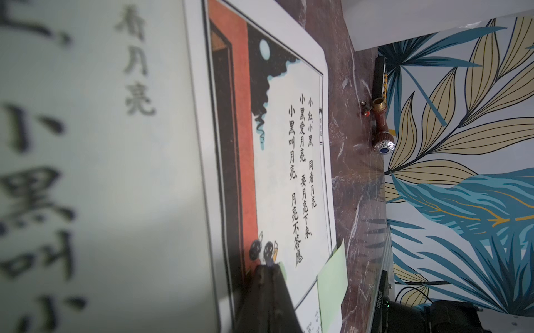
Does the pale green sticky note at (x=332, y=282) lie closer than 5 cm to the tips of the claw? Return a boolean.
false

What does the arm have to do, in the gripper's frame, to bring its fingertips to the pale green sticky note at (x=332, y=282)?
6.6 cm right, 9.3 cm down and 5.4 cm forward

